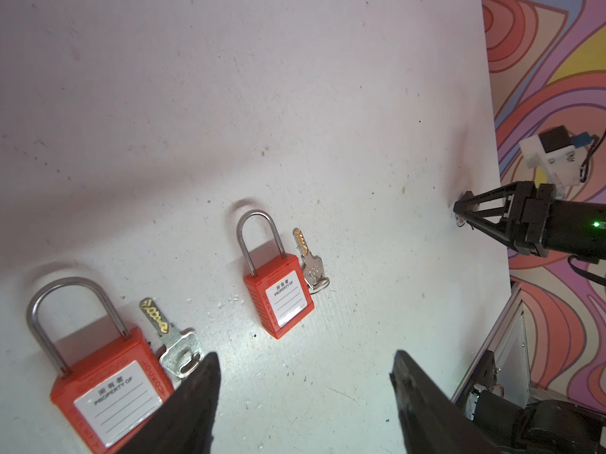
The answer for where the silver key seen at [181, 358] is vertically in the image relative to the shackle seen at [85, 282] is down.
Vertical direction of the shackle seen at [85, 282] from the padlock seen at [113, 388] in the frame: up
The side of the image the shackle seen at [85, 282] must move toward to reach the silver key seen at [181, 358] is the right.
